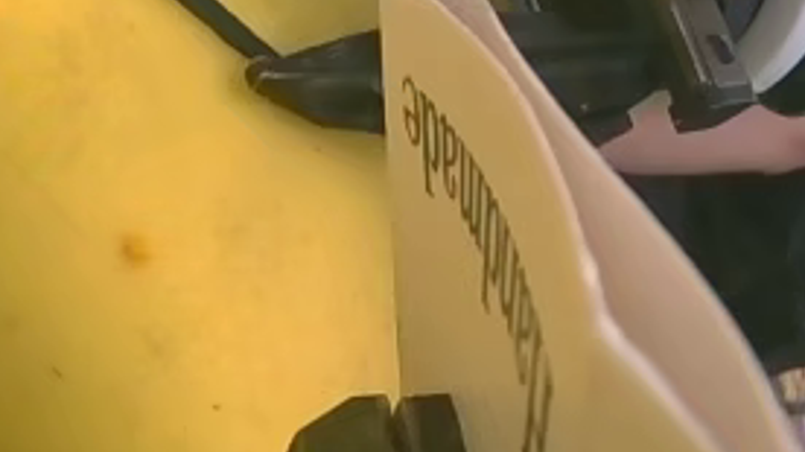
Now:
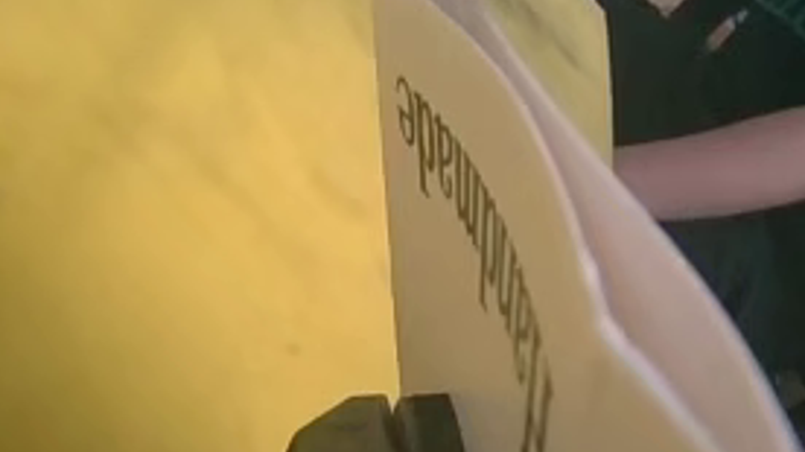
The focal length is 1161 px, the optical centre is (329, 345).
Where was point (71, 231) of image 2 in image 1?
[161, 14]
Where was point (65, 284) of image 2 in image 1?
[155, 54]
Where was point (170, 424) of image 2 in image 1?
[224, 184]
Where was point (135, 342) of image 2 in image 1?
[203, 114]
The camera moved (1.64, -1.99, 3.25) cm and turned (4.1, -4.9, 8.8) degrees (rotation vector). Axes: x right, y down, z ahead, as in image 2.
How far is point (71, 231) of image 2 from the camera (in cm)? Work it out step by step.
Same point in image 1: (161, 14)
Lens distortion: small
With the camera's turn undone = (161, 14) rotated by (-4.1, 4.9, -8.8) degrees = (222, 126)
Shift in x = 222 − 71 = 151 px
Pixels from centre = 222 − 329 = -107 px
Depth = (focal length × move right − pixels from centre × move ahead) / shift = (1161 × 1.64 − (-107) × 3.25) / 151 = (1904.04 − (-347.75)) / 151 = 2251.79 / 151 = 14.9 cm
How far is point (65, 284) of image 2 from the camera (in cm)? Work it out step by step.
Same point in image 1: (155, 54)
Lens distortion: small
With the camera's turn undone = (155, 54) rotated by (-4.1, 4.9, -8.8) degrees = (222, 165)
Shift in x = 222 − 65 = 157 px
Pixels from centre = 222 − 329 = -107 px
Depth = (focal length × move right − pixels from centre × move ahead) / shift = (1161 × 1.64 − (-107) × 3.25) / 157 = (1904.04 − (-347.75)) / 157 = 2251.79 / 157 = 14.3 cm
